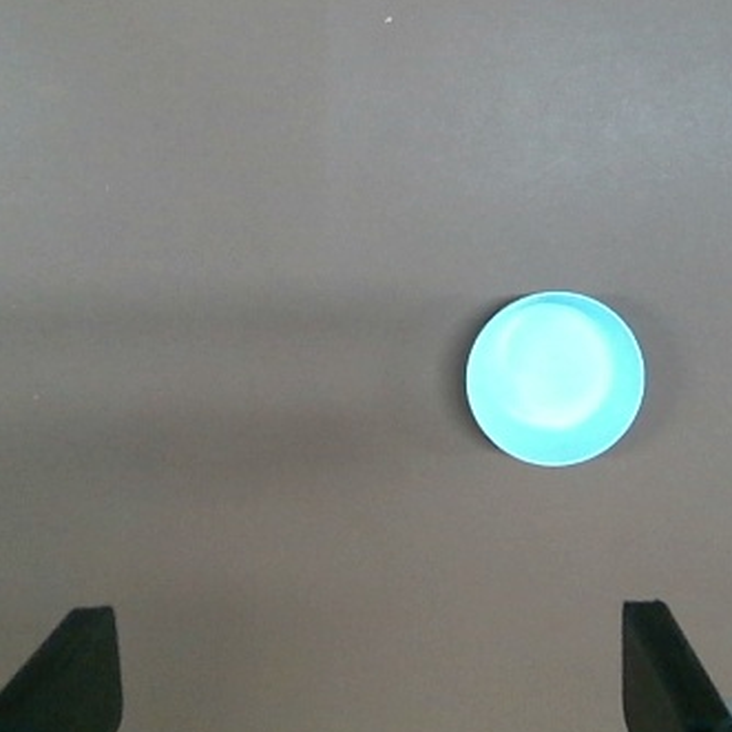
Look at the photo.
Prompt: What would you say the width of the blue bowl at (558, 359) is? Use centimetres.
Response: 12.2 cm.

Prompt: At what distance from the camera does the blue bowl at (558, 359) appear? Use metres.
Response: 0.612 m.

